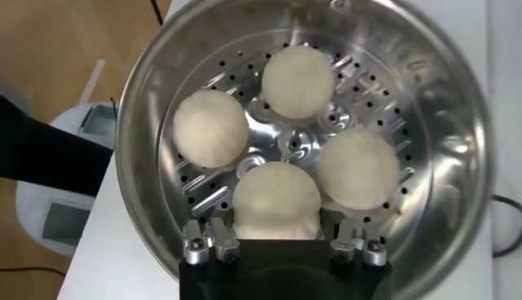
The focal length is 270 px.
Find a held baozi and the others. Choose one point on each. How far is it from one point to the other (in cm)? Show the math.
Held baozi: at (276, 196), depth ≈ 23.3 cm
Others: at (210, 128), depth ≈ 23.9 cm
Gap in the image plane ≈ 8.4 cm
Depth gap = 23.9 - 23.3 = 0.6 cm
Straight-line distance = √(gap in the image plane² + depth gap²) = √(8.4² + 0.6²) = 8.4 cm
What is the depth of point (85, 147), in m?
0.807
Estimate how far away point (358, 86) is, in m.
0.294
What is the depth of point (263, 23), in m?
0.303
